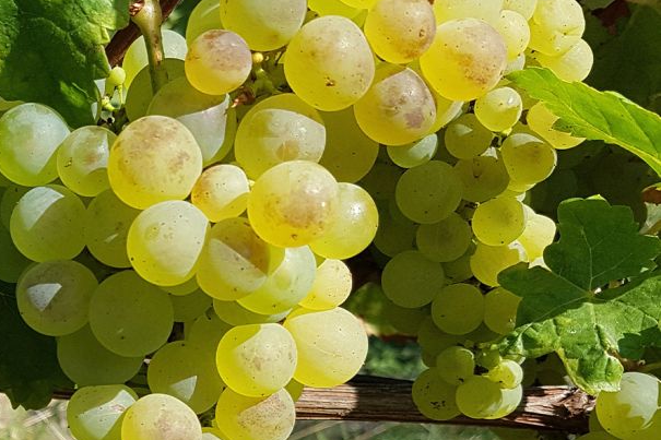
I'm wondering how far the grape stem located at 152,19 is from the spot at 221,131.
2.4 centimeters
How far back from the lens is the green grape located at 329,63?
24.0 centimeters
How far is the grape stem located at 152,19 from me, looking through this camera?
25.5 centimeters
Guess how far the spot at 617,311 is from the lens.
28.4 centimeters
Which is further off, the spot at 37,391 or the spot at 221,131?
The spot at 37,391
